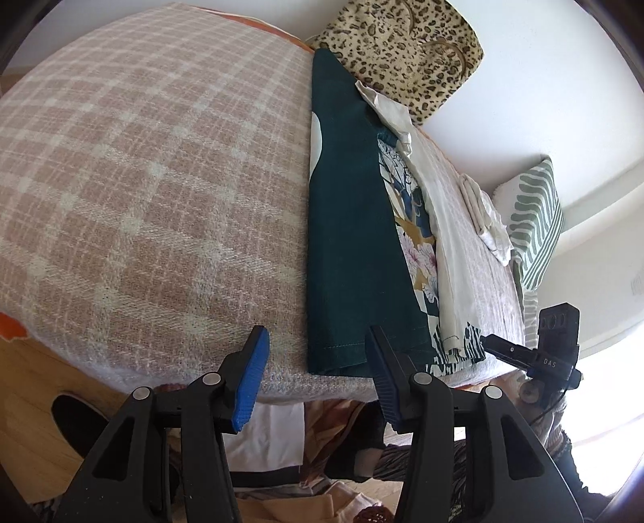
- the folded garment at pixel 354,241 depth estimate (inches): 6.9
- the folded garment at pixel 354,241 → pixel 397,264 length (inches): 1.8
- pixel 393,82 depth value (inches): 17.9
